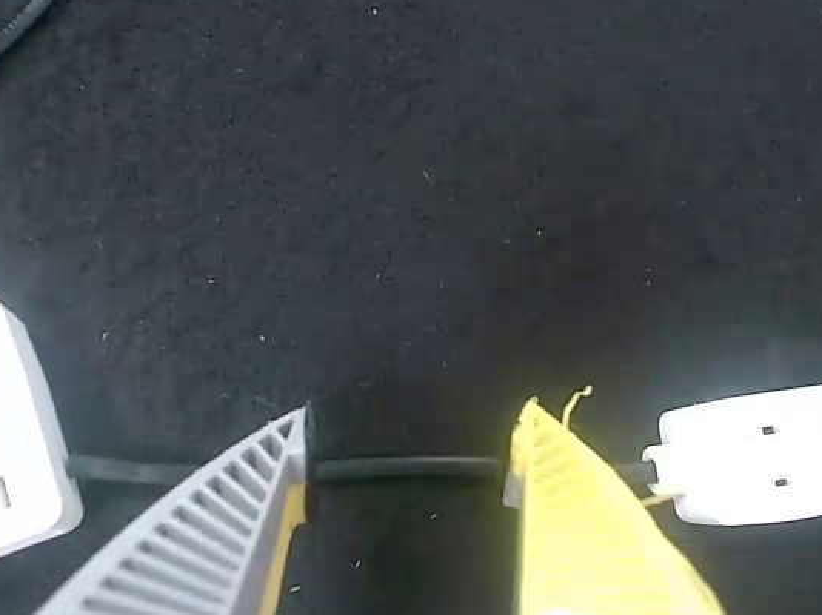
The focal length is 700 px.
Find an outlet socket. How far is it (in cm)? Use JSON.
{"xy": [776, 449], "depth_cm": 16.4}
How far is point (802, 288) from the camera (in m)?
0.20
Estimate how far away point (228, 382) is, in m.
0.17
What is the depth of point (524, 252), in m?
0.19
